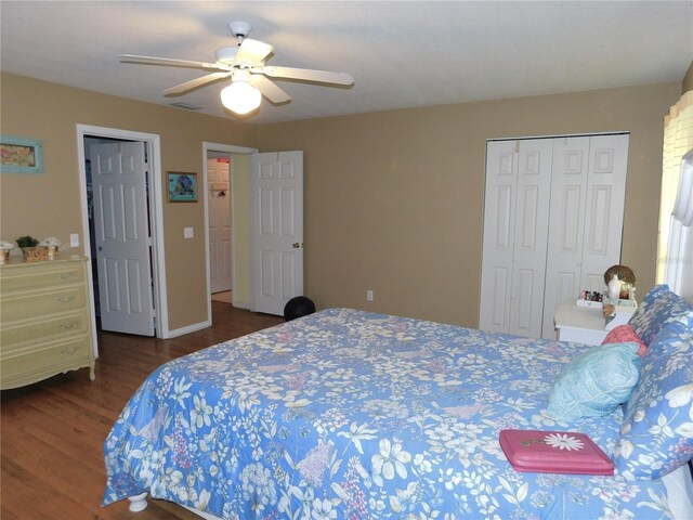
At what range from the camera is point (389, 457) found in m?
1.53

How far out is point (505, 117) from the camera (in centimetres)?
441

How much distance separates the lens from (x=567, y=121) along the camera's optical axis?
13.6 feet

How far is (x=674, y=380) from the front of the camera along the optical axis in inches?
55.5

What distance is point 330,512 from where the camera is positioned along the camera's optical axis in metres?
1.61

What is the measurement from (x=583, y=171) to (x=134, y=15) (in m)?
3.71

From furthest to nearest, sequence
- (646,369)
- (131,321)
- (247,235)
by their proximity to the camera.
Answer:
(247,235), (131,321), (646,369)

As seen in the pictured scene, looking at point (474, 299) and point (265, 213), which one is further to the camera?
point (265, 213)

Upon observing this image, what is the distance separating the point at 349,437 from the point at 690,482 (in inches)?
43.9

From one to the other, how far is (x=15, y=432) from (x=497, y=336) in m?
3.10

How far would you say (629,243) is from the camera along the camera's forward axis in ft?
13.2

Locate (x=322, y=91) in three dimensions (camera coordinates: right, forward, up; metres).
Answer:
(-0.22, 4.13, 1.51)

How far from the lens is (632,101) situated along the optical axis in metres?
3.89

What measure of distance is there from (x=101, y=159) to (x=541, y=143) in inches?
179

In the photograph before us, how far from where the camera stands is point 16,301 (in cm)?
332

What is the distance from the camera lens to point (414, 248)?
16.5 feet

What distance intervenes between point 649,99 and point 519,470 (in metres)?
3.72

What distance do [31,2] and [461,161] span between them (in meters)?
3.63

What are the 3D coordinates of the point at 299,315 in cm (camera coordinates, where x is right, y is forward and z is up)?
(-54, 534, -65)

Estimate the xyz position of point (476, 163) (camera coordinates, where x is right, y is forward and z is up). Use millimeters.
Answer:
(1298, 4590, 964)

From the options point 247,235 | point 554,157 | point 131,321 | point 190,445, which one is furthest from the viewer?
point 247,235

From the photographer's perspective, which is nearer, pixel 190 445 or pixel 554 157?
pixel 190 445

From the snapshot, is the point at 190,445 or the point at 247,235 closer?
the point at 190,445
